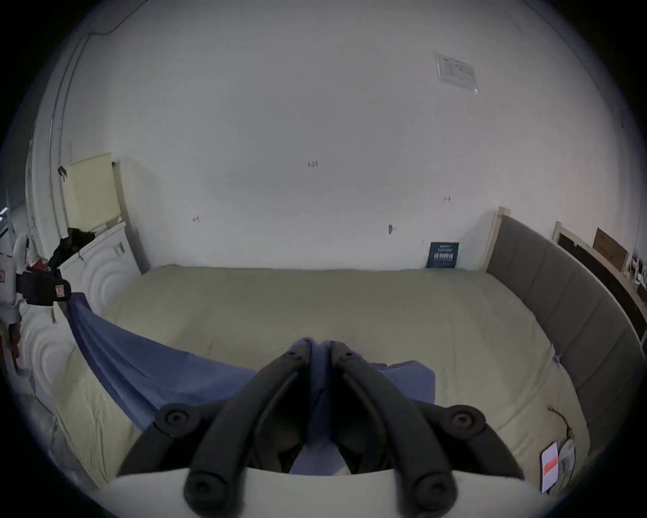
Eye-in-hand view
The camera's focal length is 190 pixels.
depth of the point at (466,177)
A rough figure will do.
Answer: Around 68cm.
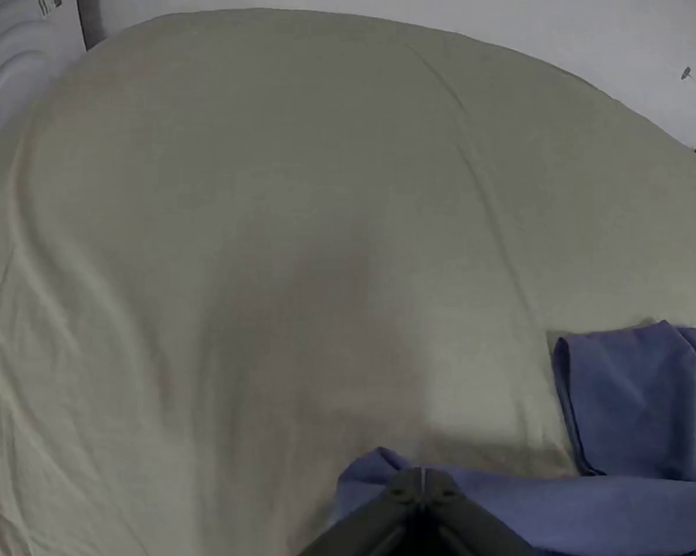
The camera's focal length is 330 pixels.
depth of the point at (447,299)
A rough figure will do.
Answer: Around 20cm.
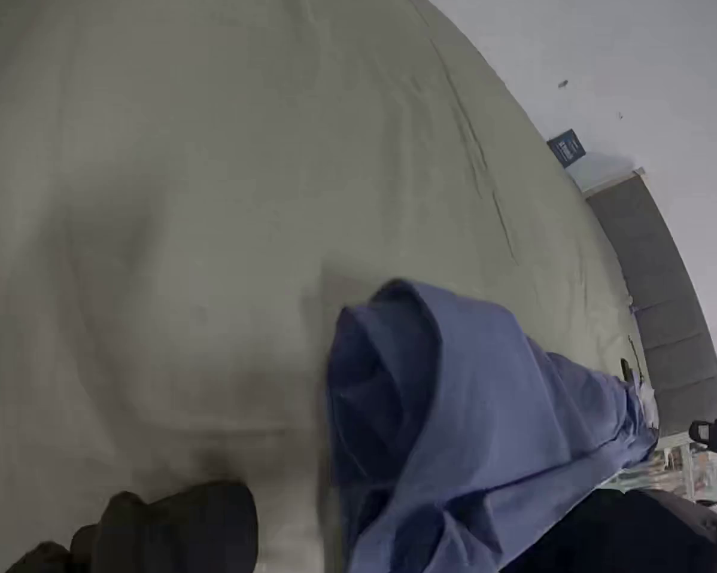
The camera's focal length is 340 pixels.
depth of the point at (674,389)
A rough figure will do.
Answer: Around 76cm.
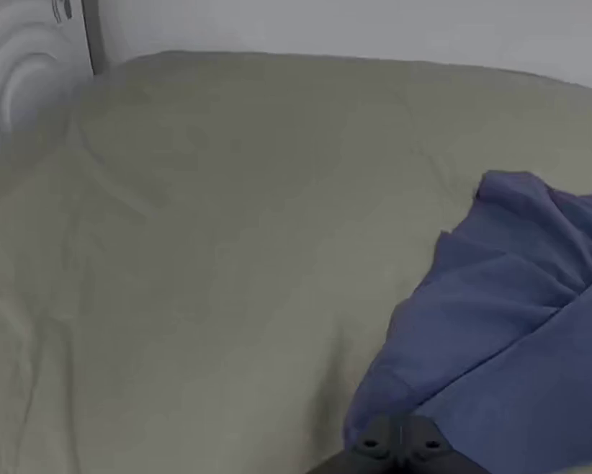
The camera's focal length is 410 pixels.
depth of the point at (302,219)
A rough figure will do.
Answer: Around 40cm.
